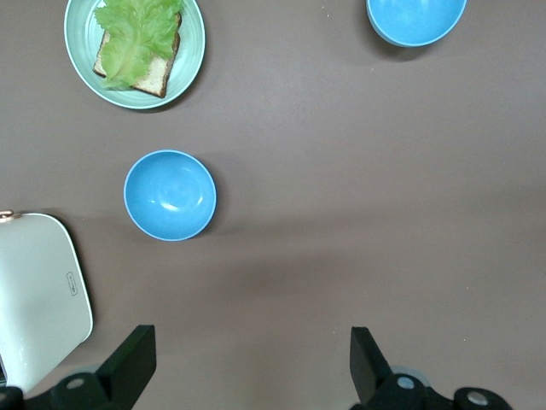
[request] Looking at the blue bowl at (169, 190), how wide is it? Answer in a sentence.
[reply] Side to side, the width of the blue bowl at (169, 190) is about 13.3 cm.
